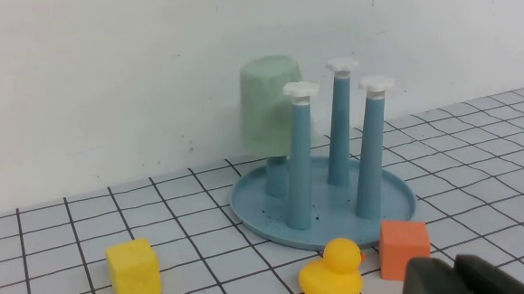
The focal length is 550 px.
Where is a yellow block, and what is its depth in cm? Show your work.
Pixel: (132, 261)
Edge pixels: (111, 278), (158, 264)
Size in pixels = √((158 - 111)² + (278 - 264)²) = 49 px
Actual size ≈ 3.7 cm
Depth = focal length × actual size / size in pixels = 550 × 3.7 / 49 = 41.5 cm
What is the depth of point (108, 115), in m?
0.591
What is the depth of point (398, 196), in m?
0.575
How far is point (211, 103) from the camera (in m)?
0.641
